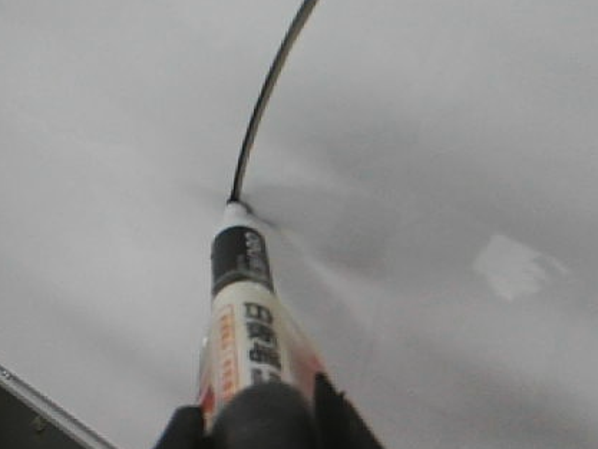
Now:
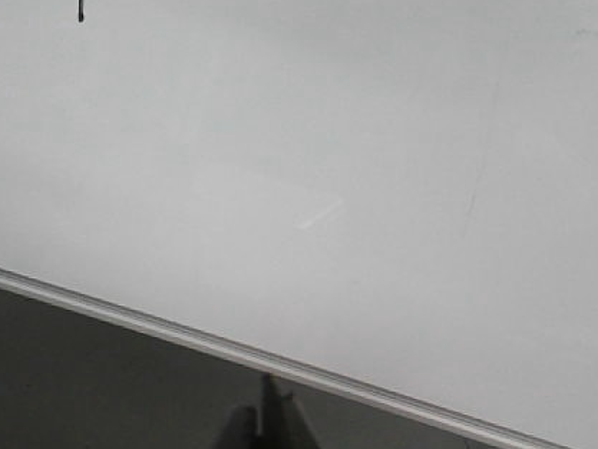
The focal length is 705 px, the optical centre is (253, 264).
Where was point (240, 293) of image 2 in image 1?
out of view
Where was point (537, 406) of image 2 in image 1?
out of view
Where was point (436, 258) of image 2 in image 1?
out of view
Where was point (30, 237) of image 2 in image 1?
[134, 418]
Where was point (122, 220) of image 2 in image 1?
out of view
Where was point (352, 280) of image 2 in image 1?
out of view
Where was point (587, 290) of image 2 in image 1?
out of view
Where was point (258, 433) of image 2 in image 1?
on the gripper
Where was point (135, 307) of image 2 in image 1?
out of view
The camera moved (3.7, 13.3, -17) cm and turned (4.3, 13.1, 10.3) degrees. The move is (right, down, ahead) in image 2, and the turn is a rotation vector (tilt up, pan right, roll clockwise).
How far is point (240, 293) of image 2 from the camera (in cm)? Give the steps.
Same point in image 1: out of view, so can't triangulate
Depth: about 45.8 cm
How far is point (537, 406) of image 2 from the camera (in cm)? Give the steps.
Same point in image 1: out of view, so can't triangulate
Depth: about 43.8 cm
